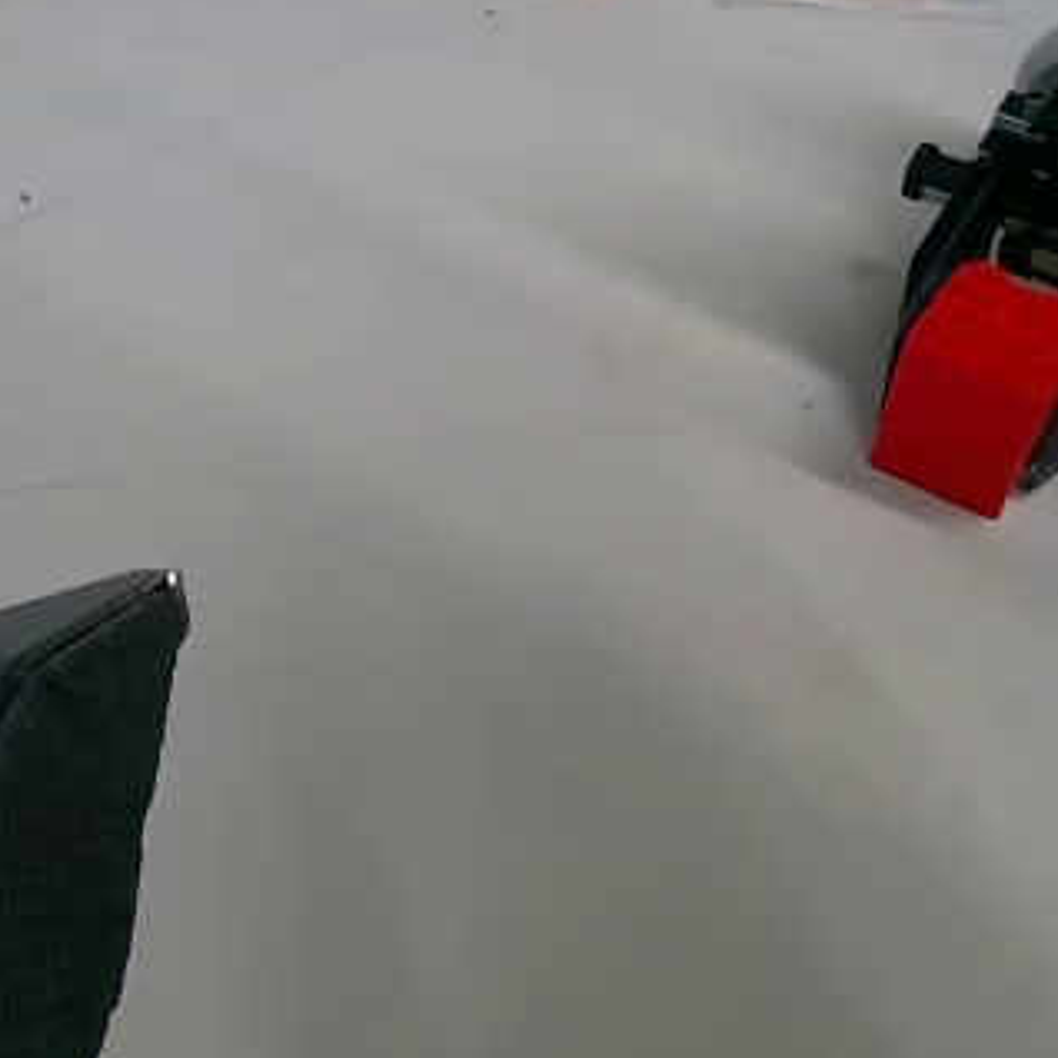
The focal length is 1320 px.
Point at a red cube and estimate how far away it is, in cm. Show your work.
Position in the image: (989, 384)
Opposite edges: (929, 490), (1025, 281)
Apparent size = √((1025 - 929)² + (490 - 281)²) = 230 px
True size ≈ 4.7 cm
Depth = focal length · true size / apparent size = 1320 · 4.7 / 230 = 27.0 cm
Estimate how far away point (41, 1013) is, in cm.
7.3
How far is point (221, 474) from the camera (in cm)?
26.9
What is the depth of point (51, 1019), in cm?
7.4
